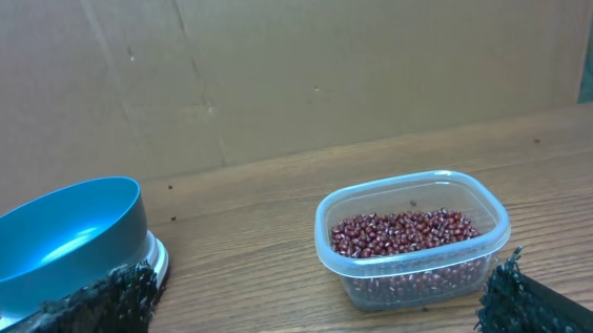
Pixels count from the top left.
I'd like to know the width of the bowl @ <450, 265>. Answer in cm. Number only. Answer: 14.7
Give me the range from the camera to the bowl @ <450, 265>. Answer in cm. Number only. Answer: 24.7
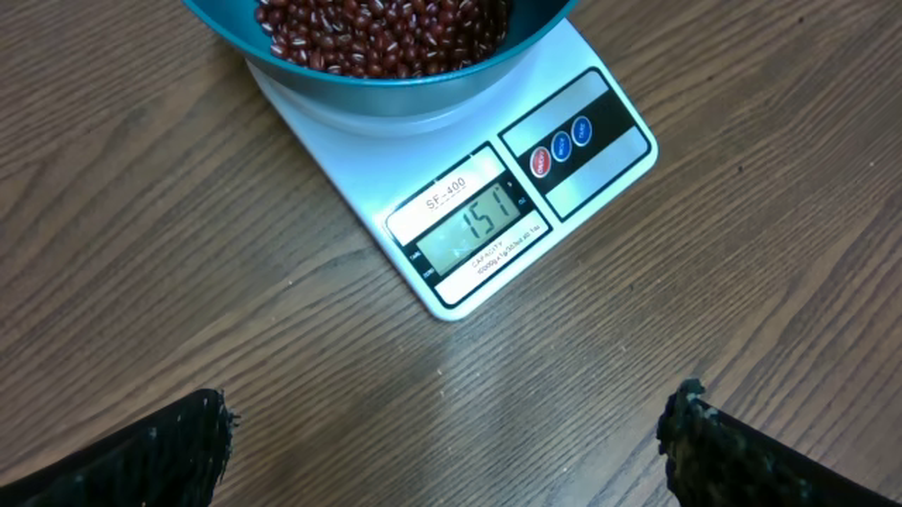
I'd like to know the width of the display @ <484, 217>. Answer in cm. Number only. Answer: 2.1
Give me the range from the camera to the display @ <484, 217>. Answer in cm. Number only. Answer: 22.7
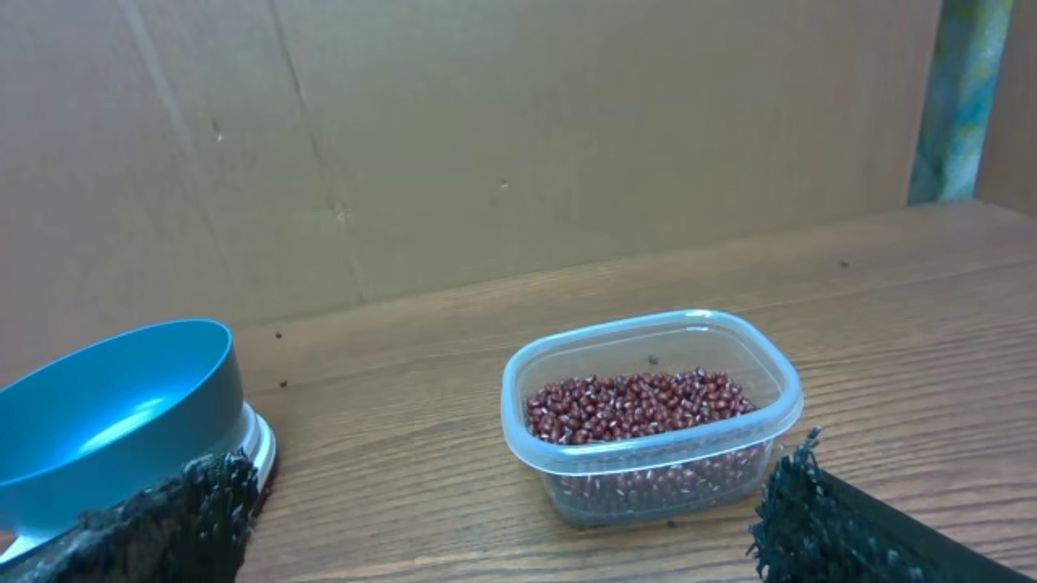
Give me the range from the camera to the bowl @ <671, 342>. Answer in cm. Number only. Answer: 34.6
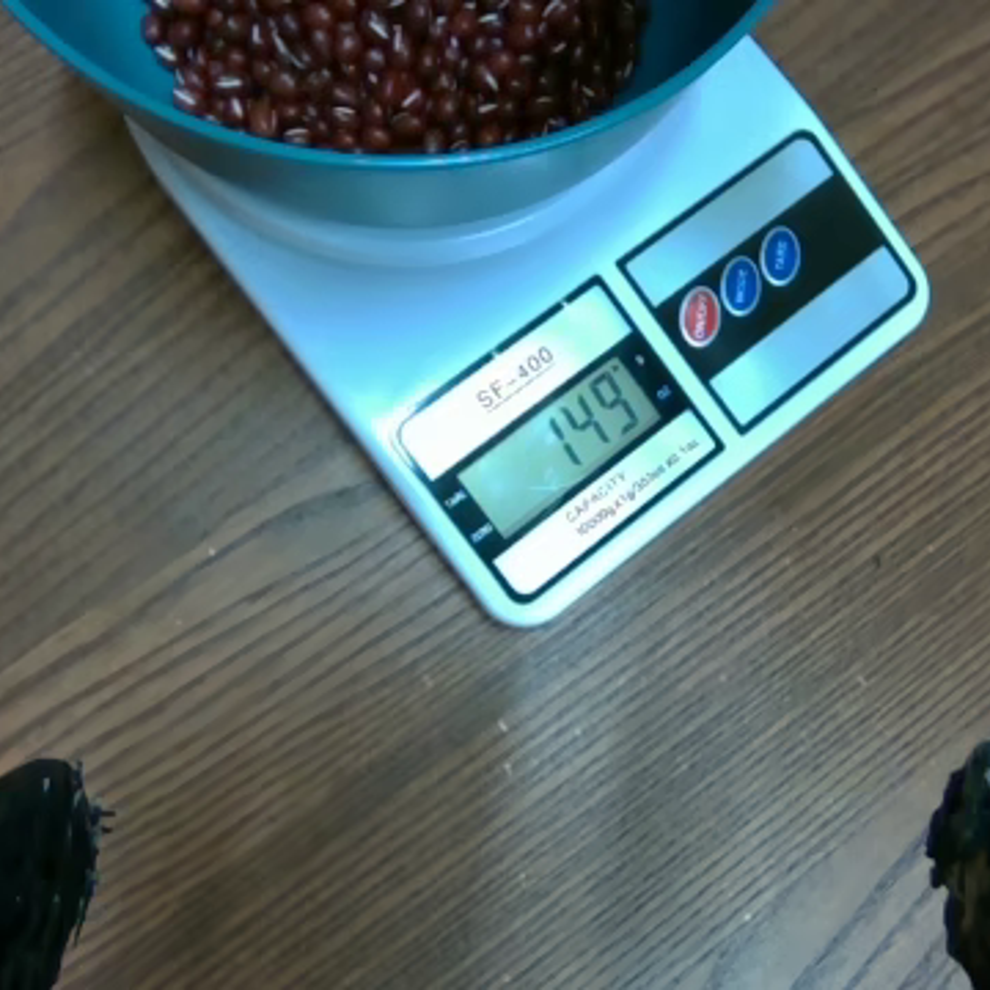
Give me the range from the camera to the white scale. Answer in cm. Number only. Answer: 22.7
